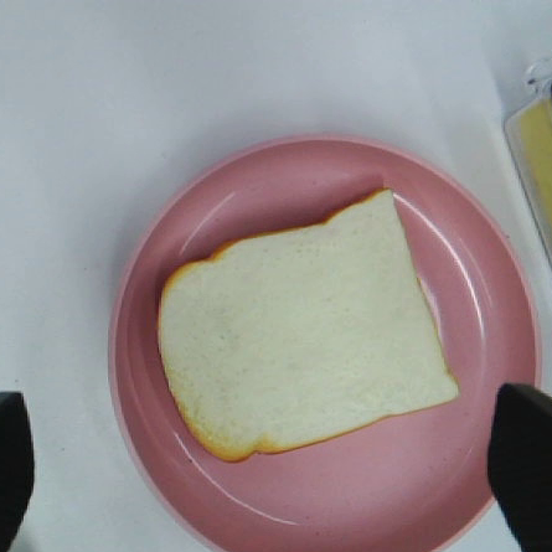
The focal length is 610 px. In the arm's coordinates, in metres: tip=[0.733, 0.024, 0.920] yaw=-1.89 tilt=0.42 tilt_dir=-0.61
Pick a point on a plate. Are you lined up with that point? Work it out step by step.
Plate: at (357, 505)
Going straight down, the gripper lands at: (206, 353)
Gap right in the picture ~ 0.079 m
Gap up in the picture ~ -0.077 m
Picture right, in the arm's axes = (cos(yaw), sin(yaw)) = (cos(-1.89), sin(-1.89)) = (-0.314, -0.949)
Picture up, in the arm's axes = (-sin(yaw), cos(yaw)) = (0.949, -0.314)
Move = gap right * picture right + gap up * picture up = 0.079 * (-0.314, -0.949) + (-0.077) * (0.949, -0.314) = (-0.098, -0.051) m
Goal = tip + move = (0.733, 0.024) + (-0.098, -0.051) = (0.635, -0.027) m
Length of the move = sqrt((-0.098)**2 + (-0.051)**2) = 0.110 m
Lined up (within 0.02 m)? 0.110 >= 0.02, so no
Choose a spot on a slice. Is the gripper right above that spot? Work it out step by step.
Slice: at (297, 335)
Going straight down, the gripper lands at: (206, 353)
Gap right in the picture ~ 0.042 m
Gap up in the picture ~ 0.009 m
Picture right, in the arm's axes = (cos(yaw), sin(yaw)) = (cos(-1.89), sin(-1.89)) = (-0.314, -0.949)
Picture up, in the arm's axes = (-sin(yaw), cos(yaw)) = (0.949, -0.314)
Move = gap right * picture right + gap up * picture up = 0.042 * (-0.314, -0.949) + 0.009 * (0.949, -0.314) = (-0.005, -0.043) m
Goal = tip + move = (0.733, 0.024) + (-0.005, -0.043) = (0.728, -0.019) m
Length of the move = sqrt((-0.005)**2 + (-0.043)**2) = 0.043 m
Lined up (within 0.02 m)? 0.043 >= 0.02, so no
